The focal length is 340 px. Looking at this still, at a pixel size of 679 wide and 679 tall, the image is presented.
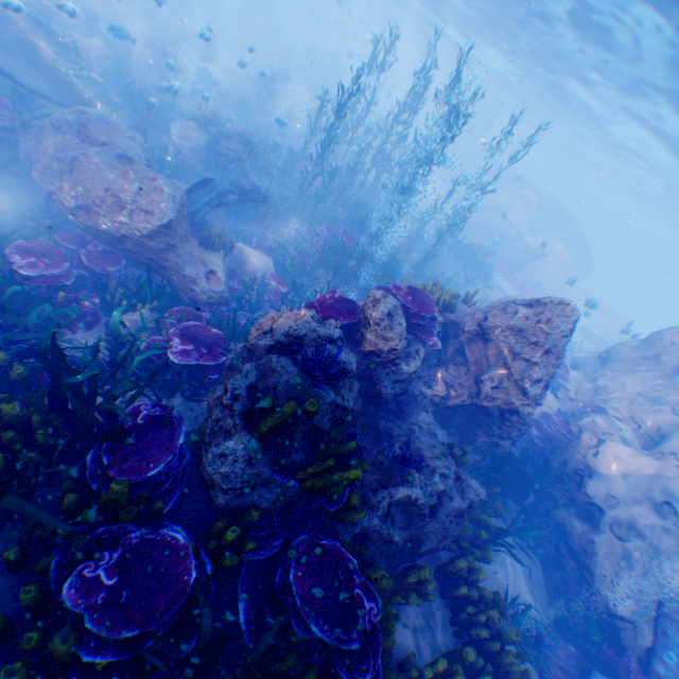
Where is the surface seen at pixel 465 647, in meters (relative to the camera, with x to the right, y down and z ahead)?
(1.71, 4.19, 4.62)

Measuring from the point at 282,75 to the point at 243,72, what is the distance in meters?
3.10

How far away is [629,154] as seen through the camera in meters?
31.4

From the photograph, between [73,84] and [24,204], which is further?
[73,84]

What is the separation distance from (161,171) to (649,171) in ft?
139

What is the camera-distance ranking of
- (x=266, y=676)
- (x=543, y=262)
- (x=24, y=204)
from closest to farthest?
(x=266, y=676) → (x=24, y=204) → (x=543, y=262)

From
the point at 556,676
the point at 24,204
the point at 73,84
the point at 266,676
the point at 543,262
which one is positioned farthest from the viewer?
the point at 543,262

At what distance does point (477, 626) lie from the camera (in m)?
5.24

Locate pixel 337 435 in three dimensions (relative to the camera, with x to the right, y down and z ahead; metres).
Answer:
(-0.02, 1.21, 4.28)

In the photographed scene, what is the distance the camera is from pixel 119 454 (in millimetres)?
3354

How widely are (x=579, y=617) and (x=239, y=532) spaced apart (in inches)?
370

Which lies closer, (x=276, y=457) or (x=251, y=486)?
(x=251, y=486)

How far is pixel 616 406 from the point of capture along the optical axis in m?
11.8

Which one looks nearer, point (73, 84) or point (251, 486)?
point (251, 486)

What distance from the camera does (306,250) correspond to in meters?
12.9

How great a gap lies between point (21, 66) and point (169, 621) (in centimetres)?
1760

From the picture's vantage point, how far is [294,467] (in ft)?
13.3

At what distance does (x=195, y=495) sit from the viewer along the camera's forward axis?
167 inches

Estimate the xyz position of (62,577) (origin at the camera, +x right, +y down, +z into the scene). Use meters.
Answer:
(-2.34, 2.01, 2.86)

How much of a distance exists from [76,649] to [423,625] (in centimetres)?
455

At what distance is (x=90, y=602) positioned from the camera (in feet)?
8.51

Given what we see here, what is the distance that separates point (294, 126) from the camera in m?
24.0

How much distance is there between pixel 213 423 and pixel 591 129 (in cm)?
4332
